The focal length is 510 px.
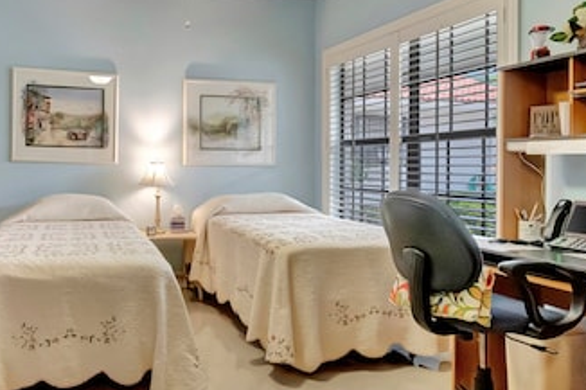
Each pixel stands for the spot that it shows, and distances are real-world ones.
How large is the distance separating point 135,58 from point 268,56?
52.2 inches

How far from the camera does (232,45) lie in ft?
15.8

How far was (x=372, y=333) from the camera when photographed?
3.04 meters

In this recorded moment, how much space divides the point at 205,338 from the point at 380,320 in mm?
1105

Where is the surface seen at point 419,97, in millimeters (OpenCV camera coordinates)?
(898, -734, 4068)

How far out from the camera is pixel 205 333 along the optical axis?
3451mm

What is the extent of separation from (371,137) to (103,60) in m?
2.45

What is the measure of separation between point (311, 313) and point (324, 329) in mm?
145

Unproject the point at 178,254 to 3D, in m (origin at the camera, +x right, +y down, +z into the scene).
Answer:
(-1.09, 0.56, 4.69)

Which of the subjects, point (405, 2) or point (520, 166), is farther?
point (405, 2)

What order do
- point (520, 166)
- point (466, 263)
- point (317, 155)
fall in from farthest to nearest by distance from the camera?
point (317, 155)
point (520, 166)
point (466, 263)

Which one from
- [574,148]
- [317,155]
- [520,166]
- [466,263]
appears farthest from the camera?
[317,155]

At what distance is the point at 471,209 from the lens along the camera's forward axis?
11.8ft

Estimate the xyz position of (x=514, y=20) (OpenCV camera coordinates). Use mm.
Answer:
(1217, -1003, 3203)

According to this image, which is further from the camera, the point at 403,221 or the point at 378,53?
the point at 378,53

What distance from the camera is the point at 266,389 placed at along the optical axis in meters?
2.67

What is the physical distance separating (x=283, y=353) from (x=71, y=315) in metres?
1.13

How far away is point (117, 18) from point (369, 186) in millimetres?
2676

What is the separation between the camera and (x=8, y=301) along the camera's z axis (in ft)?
6.95

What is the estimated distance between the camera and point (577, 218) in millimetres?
2772

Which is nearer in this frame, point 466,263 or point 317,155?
point 466,263

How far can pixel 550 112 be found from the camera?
2.87 meters

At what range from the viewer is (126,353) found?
2.38 metres
